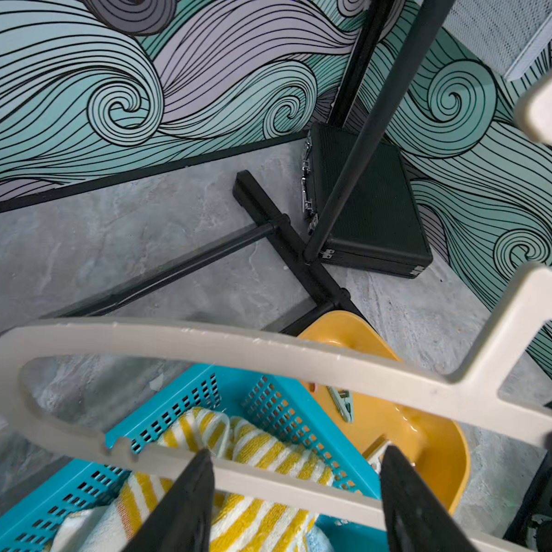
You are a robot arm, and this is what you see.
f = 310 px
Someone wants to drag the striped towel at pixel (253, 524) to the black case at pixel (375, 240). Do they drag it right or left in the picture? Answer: Right.
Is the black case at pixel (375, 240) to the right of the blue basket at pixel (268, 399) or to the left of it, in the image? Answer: Right.
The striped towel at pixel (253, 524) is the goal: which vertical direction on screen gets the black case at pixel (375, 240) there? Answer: Down.
